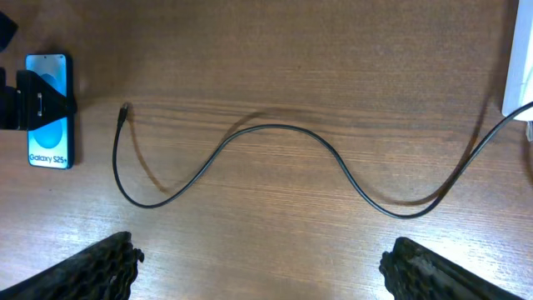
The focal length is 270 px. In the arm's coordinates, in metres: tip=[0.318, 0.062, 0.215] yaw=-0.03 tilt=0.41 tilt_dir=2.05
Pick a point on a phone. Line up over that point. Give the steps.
Phone: at (51, 140)
Spot straight below the gripper: (305, 166)
Offset right in the image: about -0.355 m
Offset up in the image: about 0.025 m
Image right, in the arm's axes = (cos(yaw), sin(yaw)) = (cos(-0.03), sin(-0.03)) = (1.000, -0.030)
Image up, in the arm's axes = (-sin(yaw), cos(yaw)) = (0.030, 1.000)
Move = offset right * image right + offset up * image up = -0.355 * (1.000, -0.030) + 0.025 * (0.030, 1.000) = (-0.354, 0.036) m
Goal = tip + move = (0.318, 0.062) + (-0.354, 0.036) = (-0.036, 0.098) m
Length of the move = sqrt((-0.354)^2 + 0.036^2) = 0.356 m
Lined up to begin with (within 0.02 m)? 0.356 >= 0.02, so no
